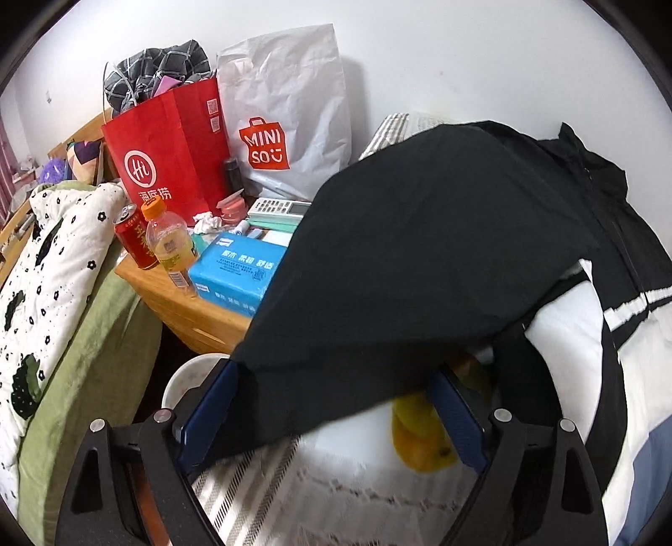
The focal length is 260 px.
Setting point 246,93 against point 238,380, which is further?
point 246,93

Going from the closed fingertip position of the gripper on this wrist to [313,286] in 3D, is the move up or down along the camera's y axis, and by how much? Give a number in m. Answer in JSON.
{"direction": "up", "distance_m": 0.037}

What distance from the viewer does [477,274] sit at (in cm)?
12.6

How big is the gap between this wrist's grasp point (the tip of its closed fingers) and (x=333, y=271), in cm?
4.6

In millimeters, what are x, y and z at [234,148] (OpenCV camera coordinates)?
(-177, -257, 390)

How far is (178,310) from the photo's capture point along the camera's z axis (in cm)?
37.6

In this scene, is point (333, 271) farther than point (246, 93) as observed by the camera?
No

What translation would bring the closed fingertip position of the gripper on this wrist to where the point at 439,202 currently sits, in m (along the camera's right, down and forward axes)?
(0.077, -0.098, 0.037)

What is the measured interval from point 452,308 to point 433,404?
0.151ft

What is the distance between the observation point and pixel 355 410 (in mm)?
100

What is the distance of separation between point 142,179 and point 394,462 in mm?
521

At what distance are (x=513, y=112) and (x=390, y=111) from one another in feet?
0.75

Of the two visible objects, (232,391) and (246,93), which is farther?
(246,93)

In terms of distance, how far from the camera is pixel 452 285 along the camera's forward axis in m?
0.12

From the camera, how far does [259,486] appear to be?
82mm

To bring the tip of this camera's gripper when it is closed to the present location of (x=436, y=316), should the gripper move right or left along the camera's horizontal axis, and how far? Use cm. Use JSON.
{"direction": "right", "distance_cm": 4.9}

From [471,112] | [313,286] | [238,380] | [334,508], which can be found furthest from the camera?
[471,112]

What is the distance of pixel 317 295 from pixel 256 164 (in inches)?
14.77

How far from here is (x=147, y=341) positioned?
521mm

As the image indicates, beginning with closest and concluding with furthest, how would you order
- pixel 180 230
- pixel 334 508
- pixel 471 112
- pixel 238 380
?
pixel 334 508 < pixel 238 380 < pixel 180 230 < pixel 471 112

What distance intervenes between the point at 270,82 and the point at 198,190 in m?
0.21

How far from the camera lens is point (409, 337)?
0.361 feet

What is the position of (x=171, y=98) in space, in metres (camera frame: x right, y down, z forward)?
(-0.239, -0.284, 0.244)

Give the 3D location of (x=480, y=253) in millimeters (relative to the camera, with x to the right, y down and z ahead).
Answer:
(88, -22, 135)

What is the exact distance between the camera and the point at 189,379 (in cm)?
44.9

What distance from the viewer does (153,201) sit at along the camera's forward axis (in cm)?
23.4

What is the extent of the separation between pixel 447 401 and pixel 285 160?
1.333 ft
